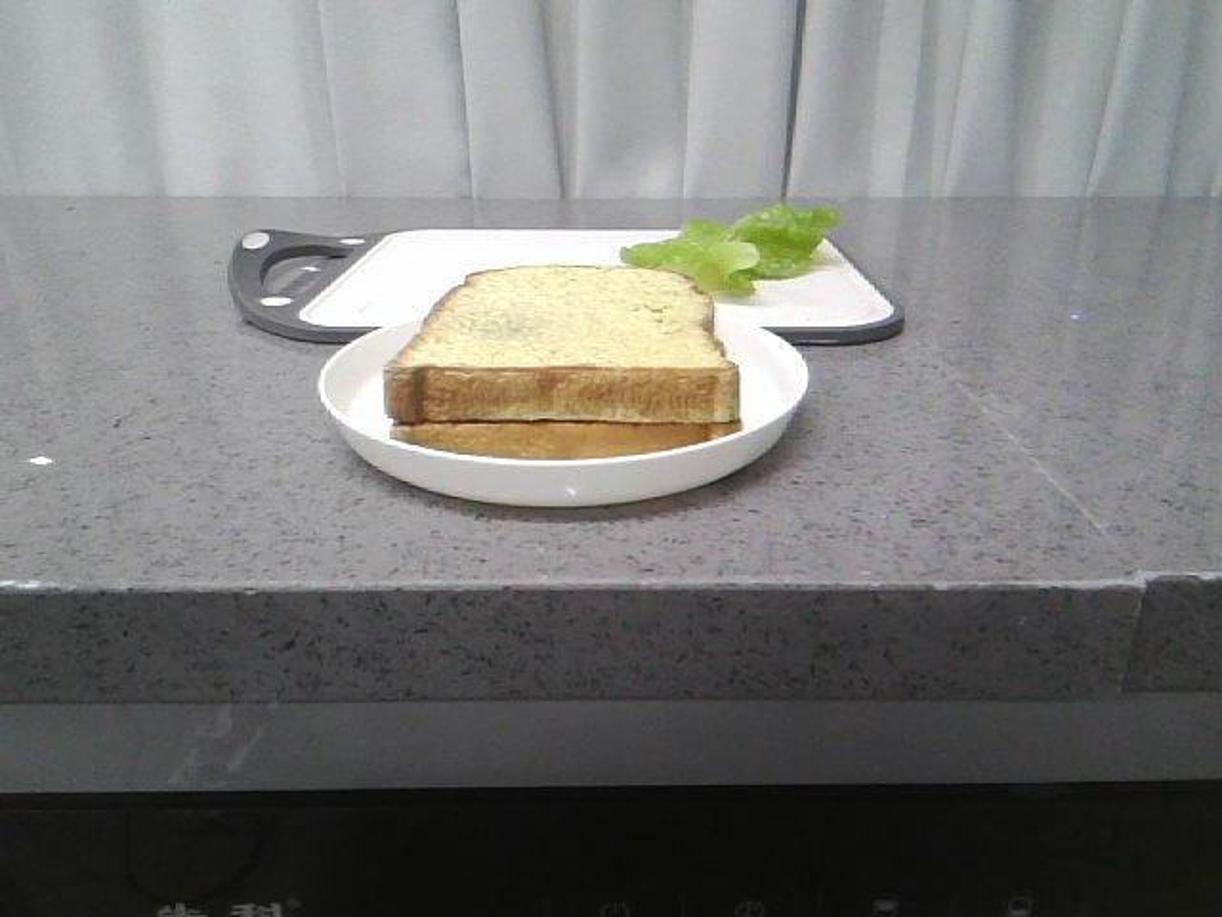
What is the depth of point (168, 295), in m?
0.893
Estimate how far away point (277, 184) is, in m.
0.857
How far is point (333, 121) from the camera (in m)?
0.819
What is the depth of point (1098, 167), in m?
0.837
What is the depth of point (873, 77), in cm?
82.6
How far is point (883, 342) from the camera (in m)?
0.450
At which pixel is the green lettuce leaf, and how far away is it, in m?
(776, 239), 0.547 m
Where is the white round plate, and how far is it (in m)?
(352, 369), 0.377 m
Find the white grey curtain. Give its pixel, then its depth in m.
(102, 100), 0.819 m
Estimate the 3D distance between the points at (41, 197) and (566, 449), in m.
0.772
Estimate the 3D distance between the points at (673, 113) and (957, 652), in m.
0.678
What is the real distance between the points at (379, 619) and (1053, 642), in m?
0.190
